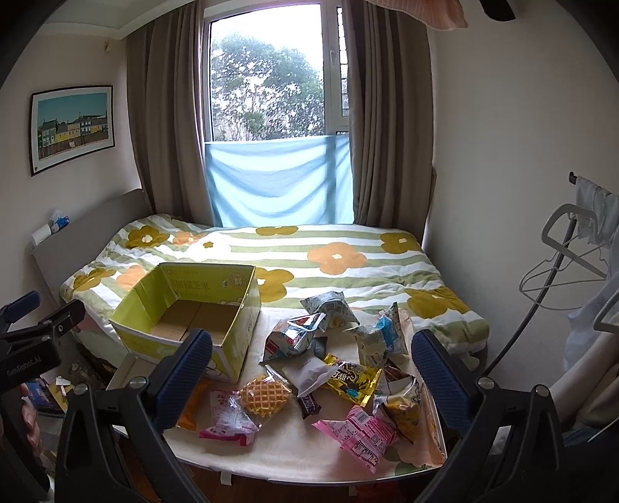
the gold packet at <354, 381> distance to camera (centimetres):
36.9
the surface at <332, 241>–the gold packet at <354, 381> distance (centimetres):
97.0
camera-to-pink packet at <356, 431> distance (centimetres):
25.9
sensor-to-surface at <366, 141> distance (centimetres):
130.7
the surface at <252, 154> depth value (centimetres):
153.4
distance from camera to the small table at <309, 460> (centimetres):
26.9
